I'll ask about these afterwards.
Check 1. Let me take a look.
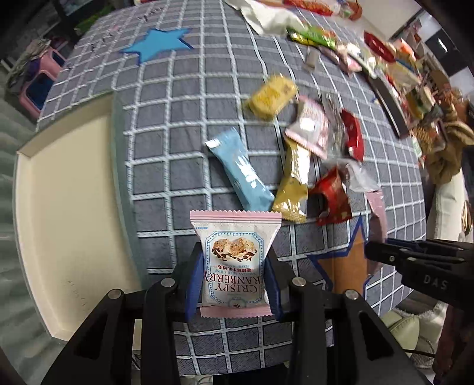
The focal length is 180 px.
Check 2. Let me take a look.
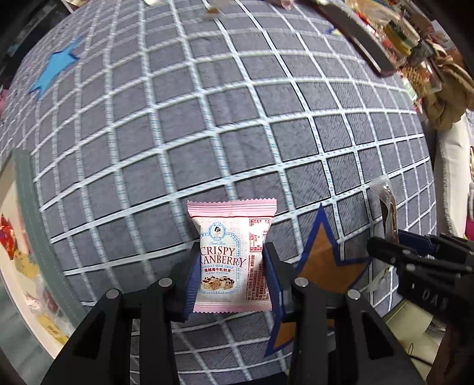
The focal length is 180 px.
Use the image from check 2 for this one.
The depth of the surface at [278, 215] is 0.143 m.
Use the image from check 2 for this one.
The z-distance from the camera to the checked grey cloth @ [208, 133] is 0.136 m.
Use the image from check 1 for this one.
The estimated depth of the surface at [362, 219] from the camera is 0.208 m.
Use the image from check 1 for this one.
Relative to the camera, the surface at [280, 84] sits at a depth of 0.196 m.
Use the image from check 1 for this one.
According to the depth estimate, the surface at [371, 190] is 0.139 m from the camera.
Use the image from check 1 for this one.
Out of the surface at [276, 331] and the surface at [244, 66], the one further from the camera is the surface at [244, 66].
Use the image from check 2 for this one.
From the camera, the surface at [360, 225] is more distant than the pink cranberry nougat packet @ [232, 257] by 0.041 m.
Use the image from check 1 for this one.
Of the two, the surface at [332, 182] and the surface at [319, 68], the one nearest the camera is the surface at [332, 182].
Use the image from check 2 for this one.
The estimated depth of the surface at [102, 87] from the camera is 0.123 m.
